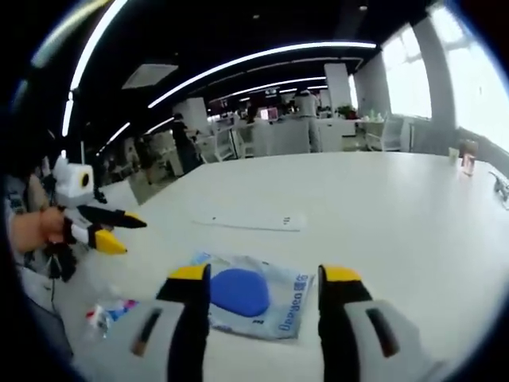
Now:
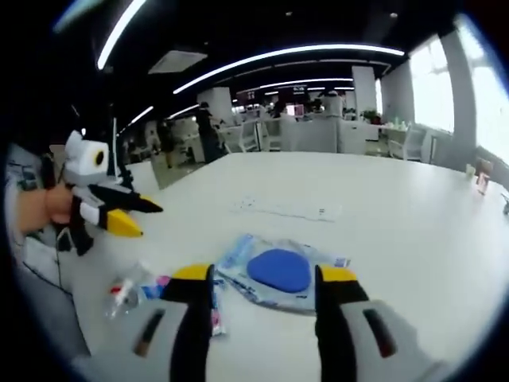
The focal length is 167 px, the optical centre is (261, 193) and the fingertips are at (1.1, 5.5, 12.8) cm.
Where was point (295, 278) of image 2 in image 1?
[251, 300]
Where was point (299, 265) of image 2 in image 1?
[255, 286]
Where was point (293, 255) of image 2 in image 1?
[250, 275]
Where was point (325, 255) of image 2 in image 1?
[284, 273]
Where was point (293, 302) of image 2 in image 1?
[250, 327]
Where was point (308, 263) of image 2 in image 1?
[266, 283]
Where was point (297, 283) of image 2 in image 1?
[254, 306]
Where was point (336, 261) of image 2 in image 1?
[296, 279]
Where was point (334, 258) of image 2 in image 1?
[294, 276]
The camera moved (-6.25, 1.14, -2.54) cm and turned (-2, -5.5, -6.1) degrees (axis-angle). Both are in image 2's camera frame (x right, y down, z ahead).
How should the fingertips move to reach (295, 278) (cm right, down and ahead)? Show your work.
Match in image 1: (251, 300)
Lens distortion: too large to triangulate
Estimated depth ≈ 23.0 cm
Right of the camera ≈ 5.2 cm
Down from the camera ≈ 13.0 cm
Offset = (right, down, depth) − fingertips = (5.2, 13.0, 23.0) − (1.1, 5.5, 12.8) = (4.1, 7.5, 10.2) cm
Would the fingertips close on that exact spot? no
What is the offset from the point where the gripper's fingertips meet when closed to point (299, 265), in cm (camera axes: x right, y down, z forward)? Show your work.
Match in image 1: (255, 286)
Lens distortion: too large to triangulate
Estimated depth ≈ 24.9 cm
Right of the camera ≈ 6.1 cm
Down from the camera ≈ 11.7 cm
Offset = (right, down, depth) − fingertips = (6.1, 11.7, 24.9) − (1.1, 5.5, 12.8) = (5.0, 6.2, 12.1) cm
Would the fingertips close on that exact spot? no
